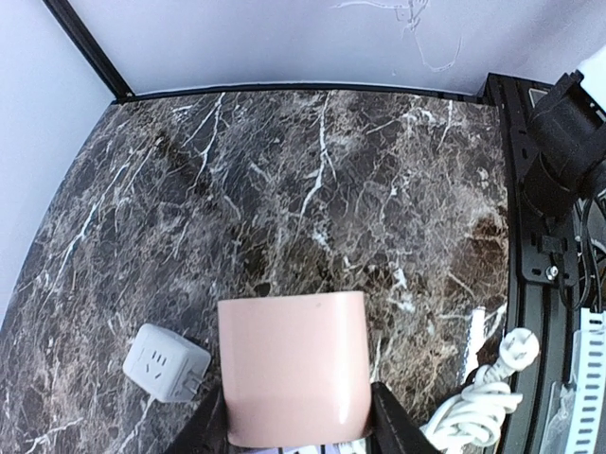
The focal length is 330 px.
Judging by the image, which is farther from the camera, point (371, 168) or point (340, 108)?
point (340, 108)

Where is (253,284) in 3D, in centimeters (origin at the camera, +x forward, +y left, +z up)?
(32.7, 4.3, -5.7)

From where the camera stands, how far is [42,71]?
43.5 cm

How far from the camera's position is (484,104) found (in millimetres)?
364

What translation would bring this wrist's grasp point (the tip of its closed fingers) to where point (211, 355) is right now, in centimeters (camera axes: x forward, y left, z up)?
(21.0, 8.6, -7.3)

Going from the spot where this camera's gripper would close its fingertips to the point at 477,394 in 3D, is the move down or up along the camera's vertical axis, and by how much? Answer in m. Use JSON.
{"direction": "down", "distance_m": 0.073}

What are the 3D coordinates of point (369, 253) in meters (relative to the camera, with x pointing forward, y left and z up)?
(0.314, -0.073, -0.025)

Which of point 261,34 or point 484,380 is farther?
point 261,34

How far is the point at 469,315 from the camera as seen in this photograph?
26.3 cm

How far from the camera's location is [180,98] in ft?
1.675

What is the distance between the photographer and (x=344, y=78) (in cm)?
48.7

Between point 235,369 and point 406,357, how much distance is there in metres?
0.229

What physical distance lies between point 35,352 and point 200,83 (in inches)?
21.79

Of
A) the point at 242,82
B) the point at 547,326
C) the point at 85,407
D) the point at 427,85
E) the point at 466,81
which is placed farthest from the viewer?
the point at 242,82

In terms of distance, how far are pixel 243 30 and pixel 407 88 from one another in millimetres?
275

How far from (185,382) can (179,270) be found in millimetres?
134

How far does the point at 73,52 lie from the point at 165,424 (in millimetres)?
680

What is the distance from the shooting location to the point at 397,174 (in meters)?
0.347

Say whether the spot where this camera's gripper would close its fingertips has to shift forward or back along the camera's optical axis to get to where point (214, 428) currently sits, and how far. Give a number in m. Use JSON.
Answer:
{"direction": "back", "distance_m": 0.022}

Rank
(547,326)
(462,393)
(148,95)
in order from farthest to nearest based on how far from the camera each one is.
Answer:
1. (148,95)
2. (547,326)
3. (462,393)

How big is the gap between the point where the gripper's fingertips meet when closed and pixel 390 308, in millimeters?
212

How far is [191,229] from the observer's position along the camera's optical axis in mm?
376

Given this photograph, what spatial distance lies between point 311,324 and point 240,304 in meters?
0.019

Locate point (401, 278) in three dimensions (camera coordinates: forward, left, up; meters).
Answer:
(0.295, -0.100, -0.048)

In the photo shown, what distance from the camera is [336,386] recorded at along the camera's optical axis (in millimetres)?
77

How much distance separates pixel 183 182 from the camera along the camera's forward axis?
415 millimetres

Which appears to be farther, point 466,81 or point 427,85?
point 427,85
